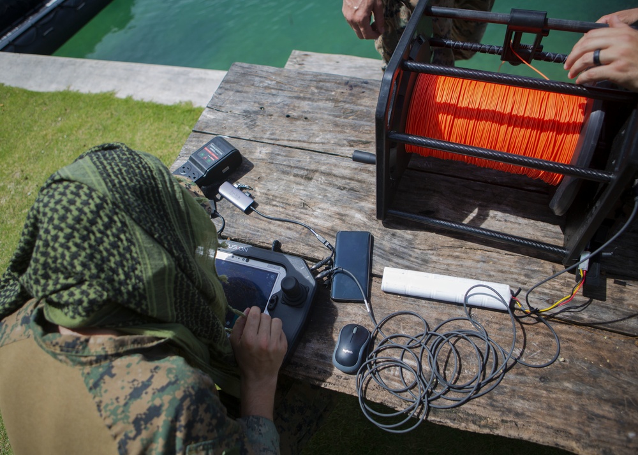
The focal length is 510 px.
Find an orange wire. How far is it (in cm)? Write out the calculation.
Pixel: (496, 121)
Endpoints: (408, 108), (579, 135)
Size in pixels = sqrt((579 - 408)^2 + (135 - 108)^2) = 173 px
True size ≈ 32.3 cm
Depth = focal length * true size / size in pixels = 510 * 32.3 / 173 = 95.2 cm
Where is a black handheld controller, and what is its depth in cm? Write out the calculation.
Pixel: (267, 286)
Endpoints: (219, 248), (307, 317)
Size in pixels = sqrt((307 - 219)^2 + (317 - 248)^2) = 112 px
True size ≈ 21.5 cm
Depth = focal length * true size / size in pixels = 510 * 21.5 / 112 = 97.9 cm
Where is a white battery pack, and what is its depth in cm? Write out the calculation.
Pixel: (445, 288)
Endpoints: (383, 278), (511, 297)
Size in pixels = sqrt((511 - 383)^2 + (297 - 278)^2) = 129 px
True size ≈ 23.8 cm
Depth = focal length * true size / size in pixels = 510 * 23.8 / 129 = 94.1 cm
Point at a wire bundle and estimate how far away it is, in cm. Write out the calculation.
Pixel: (437, 365)
Endpoints: (358, 394), (548, 325)
Size in pixels = sqrt((548 - 358)^2 + (394 - 325)^2) = 202 px
True size ≈ 34.7 cm
Depth = focal length * true size / size in pixels = 510 * 34.7 / 202 = 87.6 cm
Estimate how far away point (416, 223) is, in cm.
104.3
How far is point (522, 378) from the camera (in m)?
0.844
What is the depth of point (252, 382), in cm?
86.3
